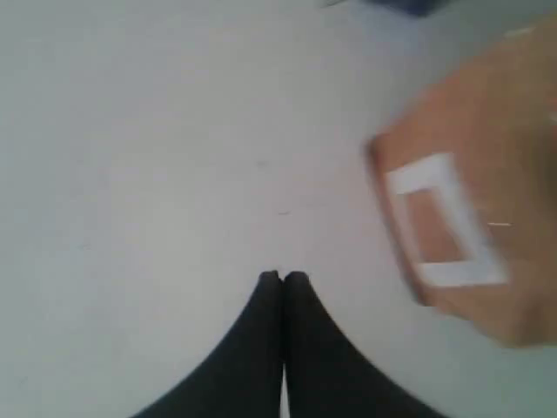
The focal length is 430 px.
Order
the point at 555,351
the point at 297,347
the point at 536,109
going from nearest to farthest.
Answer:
the point at 297,347 < the point at 536,109 < the point at 555,351

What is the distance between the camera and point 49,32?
33.2cm

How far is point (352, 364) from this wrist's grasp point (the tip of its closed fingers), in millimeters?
47

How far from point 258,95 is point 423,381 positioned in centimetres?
23.1

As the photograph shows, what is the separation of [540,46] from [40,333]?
354 millimetres

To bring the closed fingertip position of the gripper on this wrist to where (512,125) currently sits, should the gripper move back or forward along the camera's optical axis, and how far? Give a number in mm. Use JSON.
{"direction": "forward", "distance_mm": 36}

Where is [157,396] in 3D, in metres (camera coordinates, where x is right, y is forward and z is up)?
(-0.087, 0.312, -0.149)

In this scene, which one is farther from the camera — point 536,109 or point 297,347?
point 536,109

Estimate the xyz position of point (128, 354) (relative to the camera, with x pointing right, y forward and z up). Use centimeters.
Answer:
(-10.9, 31.5, -12.0)

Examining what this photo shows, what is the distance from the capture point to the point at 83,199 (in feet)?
1.061

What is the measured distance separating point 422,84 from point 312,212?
0.118 metres

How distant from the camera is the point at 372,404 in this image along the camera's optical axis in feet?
0.201

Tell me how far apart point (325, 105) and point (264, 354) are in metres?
0.252

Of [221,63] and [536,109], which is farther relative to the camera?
[221,63]

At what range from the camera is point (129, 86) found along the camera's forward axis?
324 millimetres

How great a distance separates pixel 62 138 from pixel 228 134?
5.02 inches

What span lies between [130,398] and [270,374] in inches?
11.48

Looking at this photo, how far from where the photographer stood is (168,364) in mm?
312

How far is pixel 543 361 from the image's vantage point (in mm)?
289

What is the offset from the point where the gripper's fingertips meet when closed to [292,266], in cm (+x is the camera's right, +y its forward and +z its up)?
(1.0, 18.9, -2.3)

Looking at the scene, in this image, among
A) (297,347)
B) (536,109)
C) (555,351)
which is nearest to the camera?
(297,347)

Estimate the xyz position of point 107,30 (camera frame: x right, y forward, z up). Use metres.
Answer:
(-0.128, 0.327, 0.121)

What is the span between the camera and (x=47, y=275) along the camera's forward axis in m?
0.323

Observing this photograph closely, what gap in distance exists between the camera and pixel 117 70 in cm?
32.5

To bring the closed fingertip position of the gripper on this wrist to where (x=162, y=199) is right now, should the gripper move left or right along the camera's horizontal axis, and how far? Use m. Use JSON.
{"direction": "left", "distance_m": 0.087}

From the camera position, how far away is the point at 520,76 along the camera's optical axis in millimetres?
150
